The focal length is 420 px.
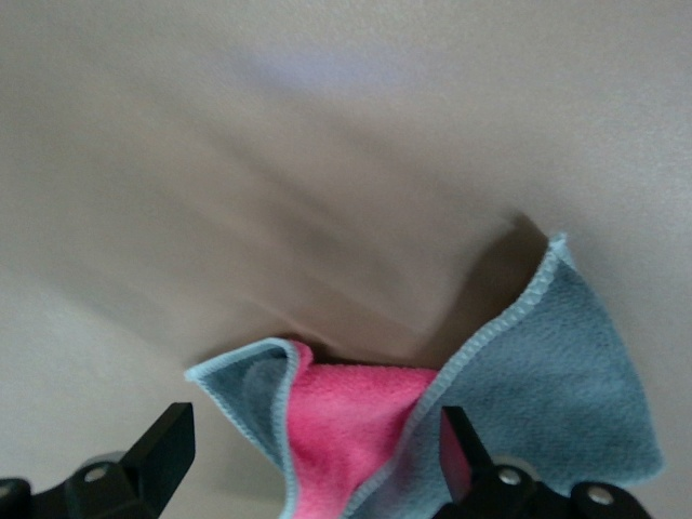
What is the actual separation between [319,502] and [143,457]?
0.287 ft

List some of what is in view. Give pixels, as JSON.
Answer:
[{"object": "towel", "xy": [433, 431]}]

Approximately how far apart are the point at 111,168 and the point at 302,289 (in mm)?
85

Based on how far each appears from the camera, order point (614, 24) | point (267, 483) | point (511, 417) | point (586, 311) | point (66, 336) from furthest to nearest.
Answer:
1. point (267, 483)
2. point (66, 336)
3. point (511, 417)
4. point (586, 311)
5. point (614, 24)

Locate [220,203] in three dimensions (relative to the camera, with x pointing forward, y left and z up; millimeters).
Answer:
(158, 49, 22)

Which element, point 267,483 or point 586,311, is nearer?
point 586,311

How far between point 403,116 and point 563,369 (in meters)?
0.113

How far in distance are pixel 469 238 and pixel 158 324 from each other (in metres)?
0.137

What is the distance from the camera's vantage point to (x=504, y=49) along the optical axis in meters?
0.129

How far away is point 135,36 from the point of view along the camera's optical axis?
136 mm

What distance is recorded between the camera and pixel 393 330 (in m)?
0.176

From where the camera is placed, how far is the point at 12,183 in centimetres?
16.2

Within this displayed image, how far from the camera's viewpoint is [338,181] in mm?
151

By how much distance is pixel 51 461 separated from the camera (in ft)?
0.752

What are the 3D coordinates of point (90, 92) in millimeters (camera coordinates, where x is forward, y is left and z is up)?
(145, 90, 59)

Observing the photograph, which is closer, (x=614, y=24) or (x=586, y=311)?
(x=614, y=24)

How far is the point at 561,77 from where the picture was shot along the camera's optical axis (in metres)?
0.131

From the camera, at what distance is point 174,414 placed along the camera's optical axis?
0.136 metres
